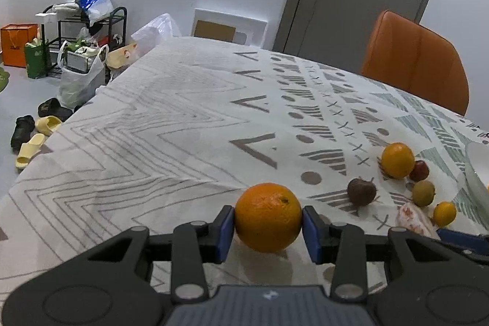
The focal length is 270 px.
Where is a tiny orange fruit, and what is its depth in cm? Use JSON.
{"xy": [267, 212], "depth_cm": 13.7}
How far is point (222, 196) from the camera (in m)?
0.197
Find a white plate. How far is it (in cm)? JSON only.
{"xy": [487, 166], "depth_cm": 34.2}
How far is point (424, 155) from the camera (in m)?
0.324
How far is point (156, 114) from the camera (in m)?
0.252
